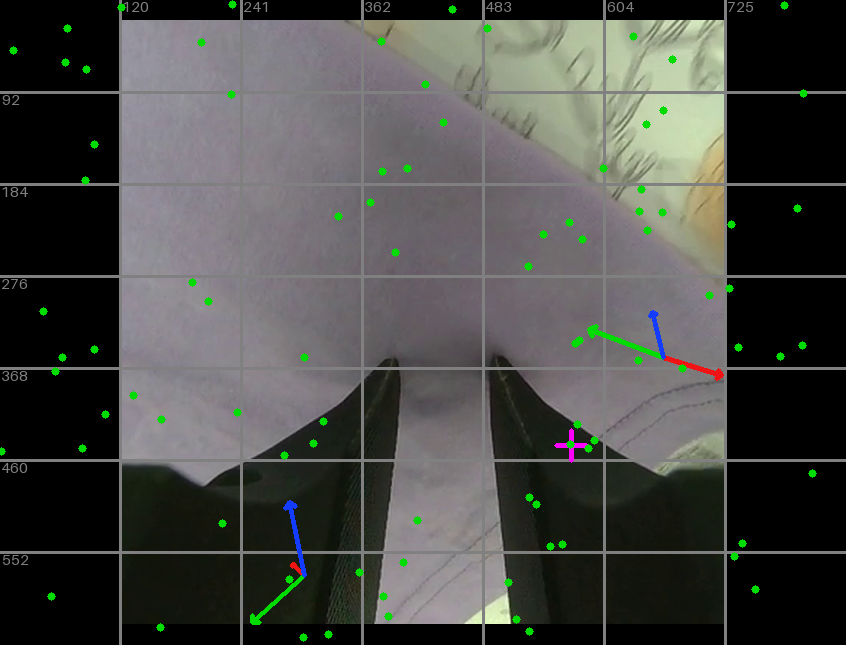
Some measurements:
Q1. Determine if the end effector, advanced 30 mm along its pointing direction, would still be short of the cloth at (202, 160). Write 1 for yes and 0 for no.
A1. 0

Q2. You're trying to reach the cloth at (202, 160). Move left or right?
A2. Left.

